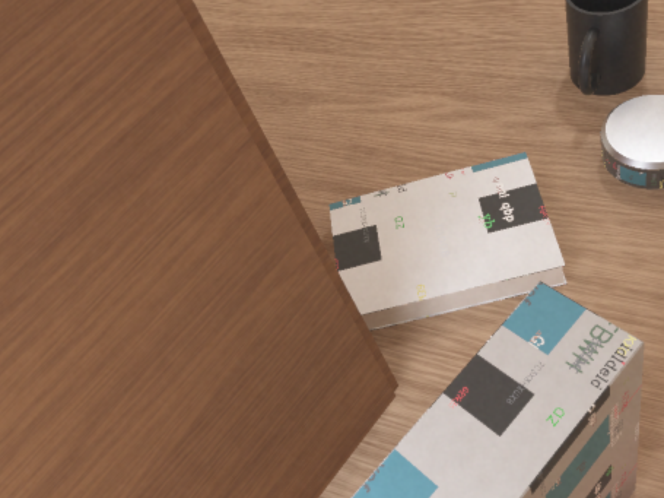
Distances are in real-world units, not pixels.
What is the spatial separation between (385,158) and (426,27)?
19.4 centimetres

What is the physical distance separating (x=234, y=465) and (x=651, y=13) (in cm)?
60.3

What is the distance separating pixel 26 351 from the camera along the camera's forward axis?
312mm

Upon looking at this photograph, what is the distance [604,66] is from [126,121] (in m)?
0.510

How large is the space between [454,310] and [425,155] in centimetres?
17.8

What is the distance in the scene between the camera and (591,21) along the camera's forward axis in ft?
2.078

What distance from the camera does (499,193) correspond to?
0.635 meters

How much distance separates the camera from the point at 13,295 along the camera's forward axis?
0.296 m

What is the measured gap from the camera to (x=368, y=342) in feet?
1.733

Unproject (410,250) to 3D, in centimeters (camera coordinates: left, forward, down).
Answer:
(-6.7, 62.9, 0.1)

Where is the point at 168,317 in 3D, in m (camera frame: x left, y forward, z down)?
(0.079, 0.365, 0.033)

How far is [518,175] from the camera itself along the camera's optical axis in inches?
25.17

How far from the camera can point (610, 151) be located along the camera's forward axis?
62.0cm

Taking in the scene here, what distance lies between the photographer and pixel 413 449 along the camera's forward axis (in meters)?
0.337

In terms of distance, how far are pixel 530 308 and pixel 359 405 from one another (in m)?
0.223

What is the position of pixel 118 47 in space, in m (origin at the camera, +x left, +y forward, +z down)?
(0.081, 0.283, -0.077)

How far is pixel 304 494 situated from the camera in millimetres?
543
